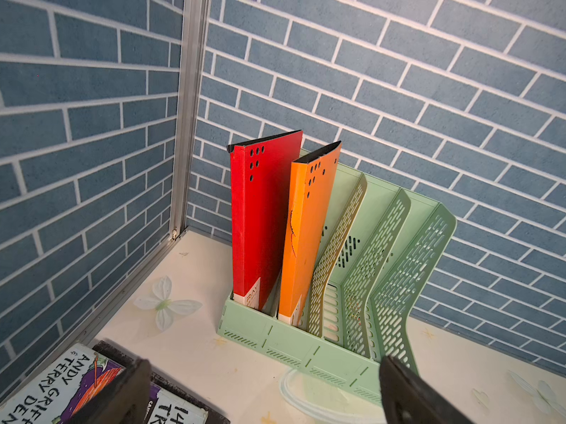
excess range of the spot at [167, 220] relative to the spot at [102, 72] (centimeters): 30.2
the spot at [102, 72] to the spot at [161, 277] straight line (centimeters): 33.8
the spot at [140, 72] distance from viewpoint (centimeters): 36.6
